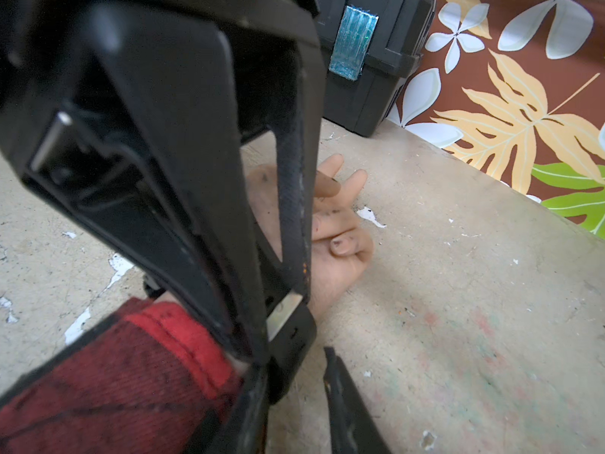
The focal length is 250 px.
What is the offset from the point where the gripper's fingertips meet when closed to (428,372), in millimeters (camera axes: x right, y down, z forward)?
(78, 32, 62)

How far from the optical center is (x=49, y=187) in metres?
0.061

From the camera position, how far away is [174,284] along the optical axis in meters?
0.072

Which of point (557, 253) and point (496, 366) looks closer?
point (496, 366)

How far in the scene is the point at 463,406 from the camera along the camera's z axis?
0.149 m

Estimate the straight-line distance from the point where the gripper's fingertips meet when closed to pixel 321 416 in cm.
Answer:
4.8

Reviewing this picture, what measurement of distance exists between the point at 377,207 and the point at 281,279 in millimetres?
204

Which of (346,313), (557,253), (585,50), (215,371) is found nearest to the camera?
(215,371)

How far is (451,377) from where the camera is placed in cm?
15.9

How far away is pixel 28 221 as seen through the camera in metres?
0.153

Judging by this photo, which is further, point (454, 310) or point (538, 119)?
point (538, 119)

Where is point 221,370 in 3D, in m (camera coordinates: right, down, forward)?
(-0.024, 0.039, 0.074)

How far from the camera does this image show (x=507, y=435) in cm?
14.4

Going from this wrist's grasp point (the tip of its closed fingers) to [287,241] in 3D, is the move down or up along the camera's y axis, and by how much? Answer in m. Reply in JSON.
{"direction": "up", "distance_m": 0.046}

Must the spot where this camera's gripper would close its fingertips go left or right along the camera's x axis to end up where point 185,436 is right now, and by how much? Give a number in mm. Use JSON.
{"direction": "left", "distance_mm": 26}

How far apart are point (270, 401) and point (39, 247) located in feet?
0.523

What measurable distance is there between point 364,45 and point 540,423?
0.384m

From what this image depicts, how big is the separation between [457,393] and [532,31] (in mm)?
516

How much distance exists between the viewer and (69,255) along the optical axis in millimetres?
145

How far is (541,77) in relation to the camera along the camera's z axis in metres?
0.408

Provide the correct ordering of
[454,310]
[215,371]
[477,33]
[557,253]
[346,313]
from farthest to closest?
[477,33], [557,253], [454,310], [346,313], [215,371]

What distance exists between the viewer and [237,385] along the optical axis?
0.253 ft

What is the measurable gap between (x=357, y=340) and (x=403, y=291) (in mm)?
63

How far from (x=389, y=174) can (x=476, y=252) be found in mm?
134

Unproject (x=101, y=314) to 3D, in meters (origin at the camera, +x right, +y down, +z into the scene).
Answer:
(-0.104, 0.042, 0.129)

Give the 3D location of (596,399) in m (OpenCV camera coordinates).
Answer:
(0.200, 0.109, 0.178)

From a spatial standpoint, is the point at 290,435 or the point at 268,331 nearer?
the point at 268,331
